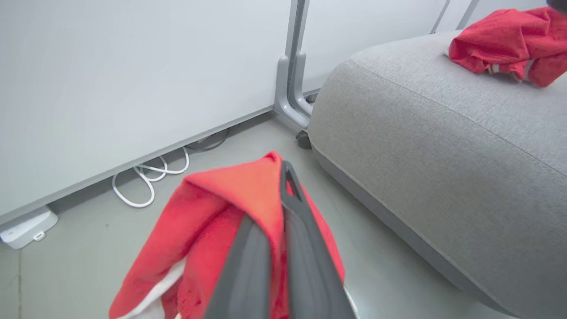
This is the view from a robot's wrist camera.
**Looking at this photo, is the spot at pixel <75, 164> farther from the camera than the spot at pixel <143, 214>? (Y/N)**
N

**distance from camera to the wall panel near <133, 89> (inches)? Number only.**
16.6

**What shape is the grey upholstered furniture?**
It is a blocky shape with rounded corners.

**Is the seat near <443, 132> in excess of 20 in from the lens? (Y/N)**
N

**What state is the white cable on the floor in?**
Loosely looped

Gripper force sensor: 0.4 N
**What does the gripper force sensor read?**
The gripper force sensor reads 0.4 N.

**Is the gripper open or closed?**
Closed on red fabric

